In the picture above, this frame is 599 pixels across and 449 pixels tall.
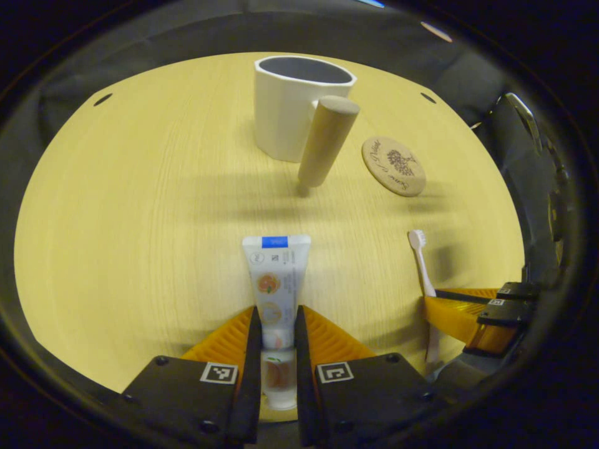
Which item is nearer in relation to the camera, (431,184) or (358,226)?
(358,226)

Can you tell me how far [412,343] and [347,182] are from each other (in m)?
0.21

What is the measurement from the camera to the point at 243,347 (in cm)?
8.3

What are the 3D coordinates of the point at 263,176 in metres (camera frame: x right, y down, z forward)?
(-0.033, -0.051, 0.180)

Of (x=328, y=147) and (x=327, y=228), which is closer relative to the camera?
(x=328, y=147)

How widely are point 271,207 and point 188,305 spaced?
116 millimetres

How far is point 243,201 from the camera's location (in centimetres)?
16.7

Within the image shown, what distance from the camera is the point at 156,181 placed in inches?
6.15

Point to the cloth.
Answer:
(435, 32)

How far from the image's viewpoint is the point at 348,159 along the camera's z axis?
209mm

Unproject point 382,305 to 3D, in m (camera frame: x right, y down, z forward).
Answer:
(0.079, 0.083, 0.160)

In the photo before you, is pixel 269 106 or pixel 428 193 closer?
pixel 269 106

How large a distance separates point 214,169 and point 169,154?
6.3cm

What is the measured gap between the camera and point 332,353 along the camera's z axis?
80 millimetres

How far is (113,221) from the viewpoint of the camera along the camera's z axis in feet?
0.44

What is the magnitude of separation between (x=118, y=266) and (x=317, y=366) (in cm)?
18.2

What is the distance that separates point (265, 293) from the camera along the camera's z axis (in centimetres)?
12.3

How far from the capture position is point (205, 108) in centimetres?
20.4
